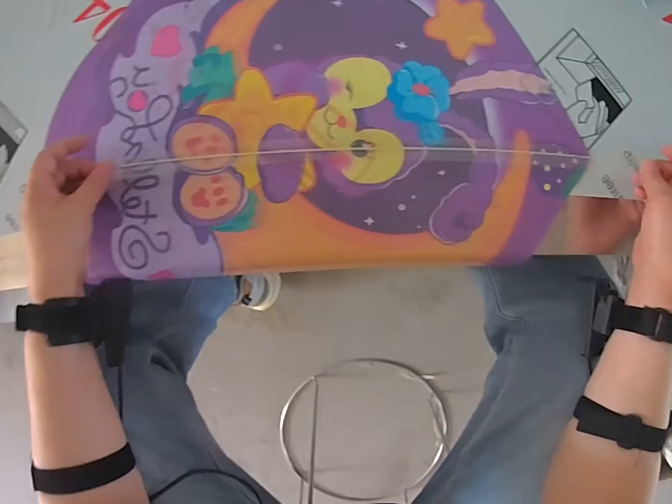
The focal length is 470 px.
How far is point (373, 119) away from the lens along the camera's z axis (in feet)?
1.270

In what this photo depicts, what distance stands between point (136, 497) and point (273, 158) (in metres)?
0.309

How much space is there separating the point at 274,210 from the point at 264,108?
90mm

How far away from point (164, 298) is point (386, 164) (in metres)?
0.300

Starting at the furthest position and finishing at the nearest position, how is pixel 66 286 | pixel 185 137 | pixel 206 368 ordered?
1. pixel 206 368
2. pixel 185 137
3. pixel 66 286

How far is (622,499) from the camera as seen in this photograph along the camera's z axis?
10.76 inches

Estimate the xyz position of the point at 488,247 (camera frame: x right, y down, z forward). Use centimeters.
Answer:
(13.6, -0.7, 40.3)

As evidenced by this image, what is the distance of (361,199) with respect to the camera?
398mm

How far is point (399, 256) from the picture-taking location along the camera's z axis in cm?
40.8

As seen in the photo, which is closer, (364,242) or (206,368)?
(364,242)

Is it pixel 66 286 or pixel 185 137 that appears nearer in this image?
pixel 66 286

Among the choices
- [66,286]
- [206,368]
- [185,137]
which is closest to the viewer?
[66,286]

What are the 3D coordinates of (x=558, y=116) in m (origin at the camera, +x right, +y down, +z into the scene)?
(0.199, -0.131, 0.381)

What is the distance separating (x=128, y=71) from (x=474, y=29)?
1.022 ft

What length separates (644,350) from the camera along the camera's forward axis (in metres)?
0.308

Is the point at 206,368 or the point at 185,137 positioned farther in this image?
the point at 206,368

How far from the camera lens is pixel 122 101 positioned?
385 mm

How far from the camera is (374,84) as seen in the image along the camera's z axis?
38.3 centimetres

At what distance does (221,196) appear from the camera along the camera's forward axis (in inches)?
15.59

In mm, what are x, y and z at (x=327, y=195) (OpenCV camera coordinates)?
(-8, -48, 399)

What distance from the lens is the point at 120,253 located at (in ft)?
1.328

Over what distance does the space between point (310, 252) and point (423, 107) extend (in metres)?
0.160

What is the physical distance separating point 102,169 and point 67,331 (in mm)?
138
